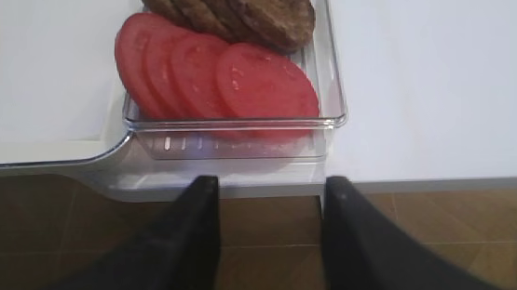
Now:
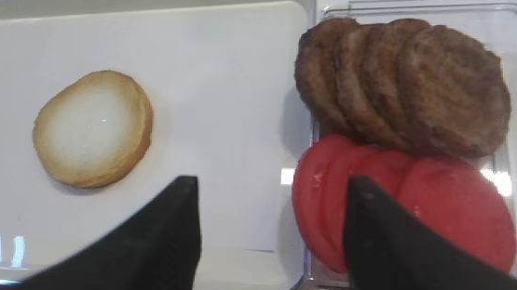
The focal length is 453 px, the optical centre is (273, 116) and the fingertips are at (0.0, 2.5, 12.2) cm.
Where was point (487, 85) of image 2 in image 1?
out of view
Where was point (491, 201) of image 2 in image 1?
[299, 81]
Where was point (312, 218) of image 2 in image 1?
[133, 67]
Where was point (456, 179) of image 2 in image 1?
[270, 62]
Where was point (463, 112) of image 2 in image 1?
[274, 7]
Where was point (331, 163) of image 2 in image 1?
[154, 32]
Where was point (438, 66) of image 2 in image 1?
out of view
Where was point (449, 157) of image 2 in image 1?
[263, 43]
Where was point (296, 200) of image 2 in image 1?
[118, 51]
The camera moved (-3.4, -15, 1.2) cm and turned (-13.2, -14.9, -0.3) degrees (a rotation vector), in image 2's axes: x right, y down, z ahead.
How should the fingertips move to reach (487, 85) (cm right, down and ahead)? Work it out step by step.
Same point in image 1: out of view, so can't triangulate
Depth by eye ≈ 30.2 cm
Right of the camera ≈ 14.1 cm
Down from the camera ≈ -2.1 cm
From the fingertips = (right, down, depth) - fingertips = (14.1, -2.1, 30.2) - (0.0, 2.5, 12.2) = (14.1, -4.6, 18.0) cm
Would the fingertips close on that exact spot? no
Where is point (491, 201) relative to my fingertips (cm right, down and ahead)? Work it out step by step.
Same point in image 1: (299, 81)
Lens distortion: small
Without the rotation = (299, 81) rotated by (13.2, 14.9, 0.3) degrees = (427, -33)
Shift in y = -33 - 201 = -234 px
Pixels from centre = -33 - 116 = -149 px
Depth = (focal length · move down - pixels from centre · move ahead) / shift = (453 · (-15) - (-149) · 1.2) / (-234) = (-6795 - (-178.8)) / (-234) = -6616.2 / (-234) = 28.3 cm
Right of the camera ≈ 13.4 cm
Down from the camera ≈ 5.3 cm
From the fingertips = (right, down, depth) - fingertips = (13.4, 5.3, 28.3) - (0.0, 2.5, 12.2) = (13.4, 2.8, 16.1) cm
Would the fingertips close on that exact spot? no
